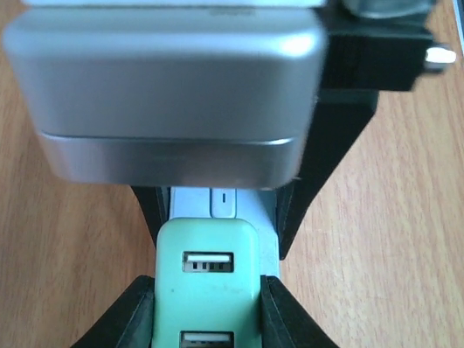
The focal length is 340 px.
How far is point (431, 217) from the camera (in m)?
0.175
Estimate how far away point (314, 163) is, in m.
0.110
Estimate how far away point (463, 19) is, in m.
0.215
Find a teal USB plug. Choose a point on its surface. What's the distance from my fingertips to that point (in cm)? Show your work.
Where the fingertips would meet: at (208, 295), depth ≈ 9.5 cm
Teal USB plug: at (205, 330), depth ≈ 7.8 cm
Forward = object depth - fingertip depth = 7.8 - 9.5 = -1.7 cm
Right of the fingertips ≈ -0.1 cm
Down from the fingertips ≈ 0.2 cm
Total distance = √(forward² + right² + down²) = √((-1.7)² + (-0.1)² + 0.2²) = 1.7 cm
